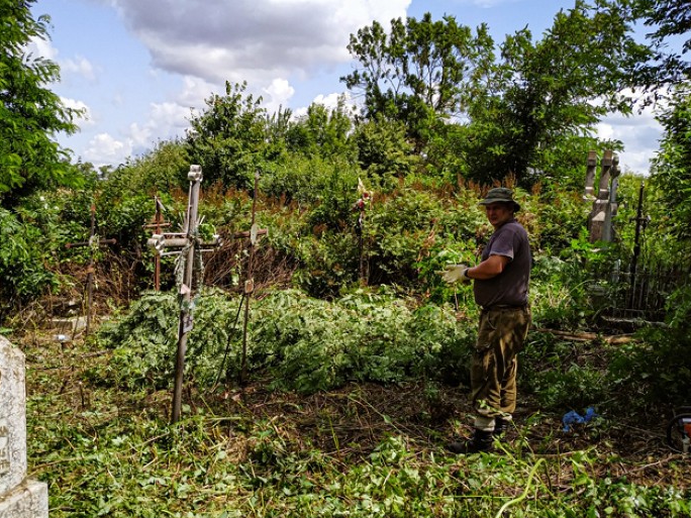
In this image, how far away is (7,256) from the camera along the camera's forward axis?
6.13 metres

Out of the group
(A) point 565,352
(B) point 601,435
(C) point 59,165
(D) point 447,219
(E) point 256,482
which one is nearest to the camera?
(E) point 256,482

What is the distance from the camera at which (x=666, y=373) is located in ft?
14.8

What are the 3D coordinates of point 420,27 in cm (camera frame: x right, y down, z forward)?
(442, -1370, 3316)

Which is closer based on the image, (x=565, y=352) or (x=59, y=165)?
(x=565, y=352)

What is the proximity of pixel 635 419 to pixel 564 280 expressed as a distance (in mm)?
4289

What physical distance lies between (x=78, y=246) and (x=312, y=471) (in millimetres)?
5113

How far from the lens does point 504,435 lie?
167 inches

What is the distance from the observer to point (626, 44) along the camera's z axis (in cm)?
785

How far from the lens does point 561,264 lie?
8.64m

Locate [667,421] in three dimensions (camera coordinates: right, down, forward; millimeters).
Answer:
(2470, 1254, 4333)

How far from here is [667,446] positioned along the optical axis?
3.92 meters

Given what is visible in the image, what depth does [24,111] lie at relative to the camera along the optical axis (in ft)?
24.8

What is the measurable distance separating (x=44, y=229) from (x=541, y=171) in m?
13.0

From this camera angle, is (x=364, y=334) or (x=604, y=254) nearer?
(x=364, y=334)

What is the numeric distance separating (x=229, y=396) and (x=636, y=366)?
3.46 metres

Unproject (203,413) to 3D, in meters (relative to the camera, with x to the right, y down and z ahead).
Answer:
(-1.13, 1.23, 4.25)

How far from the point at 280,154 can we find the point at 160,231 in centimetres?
1330

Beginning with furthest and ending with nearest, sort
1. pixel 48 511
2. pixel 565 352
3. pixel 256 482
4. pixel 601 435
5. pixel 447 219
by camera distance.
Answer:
pixel 447 219 > pixel 565 352 > pixel 601 435 > pixel 256 482 > pixel 48 511

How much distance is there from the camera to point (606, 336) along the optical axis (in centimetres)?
663

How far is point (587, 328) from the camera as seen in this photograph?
715 cm

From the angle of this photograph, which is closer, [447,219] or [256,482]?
[256,482]

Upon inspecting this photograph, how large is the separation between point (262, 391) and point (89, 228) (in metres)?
4.83
